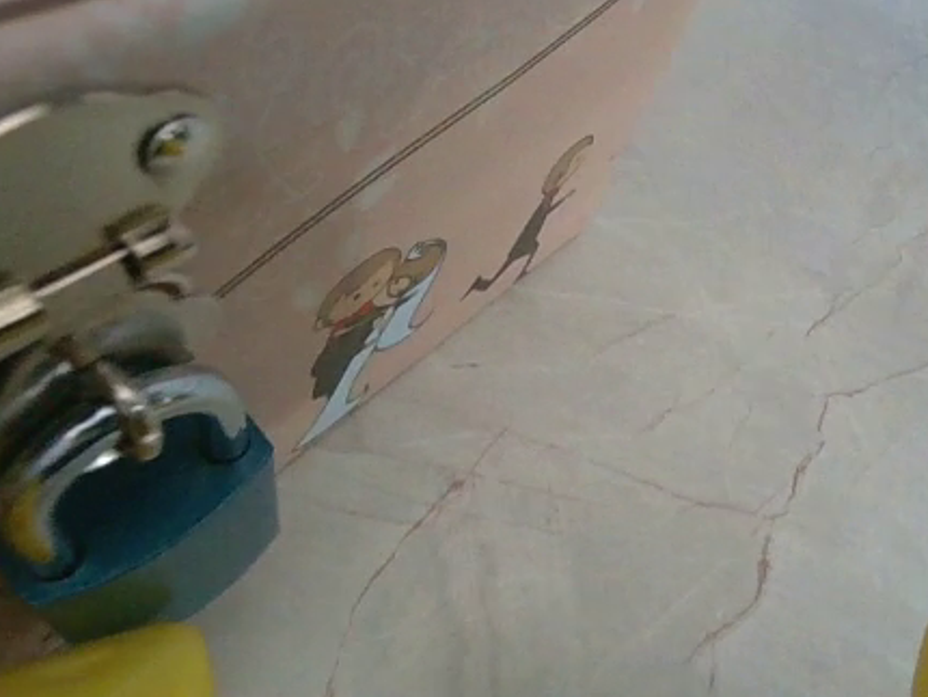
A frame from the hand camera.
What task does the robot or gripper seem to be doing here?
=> Working with a lock on a box
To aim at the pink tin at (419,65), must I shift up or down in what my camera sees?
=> Up
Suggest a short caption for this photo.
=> Blue padlock on a pink cartoon box
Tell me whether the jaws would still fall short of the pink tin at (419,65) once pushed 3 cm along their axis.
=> Nope
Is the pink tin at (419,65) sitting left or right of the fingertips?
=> Left
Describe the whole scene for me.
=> A pink box with cartoon figures printed on its side sits on a pale, marble-look surface with reddish veins. A blue padlock with a shiny shackle is attached to the box's metal latch. Bits of yellow show at the lower left and right edges of the picture.
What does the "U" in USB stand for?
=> Universal
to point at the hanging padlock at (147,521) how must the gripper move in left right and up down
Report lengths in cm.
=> Left by 3.9 cm, up by 2.3 cm
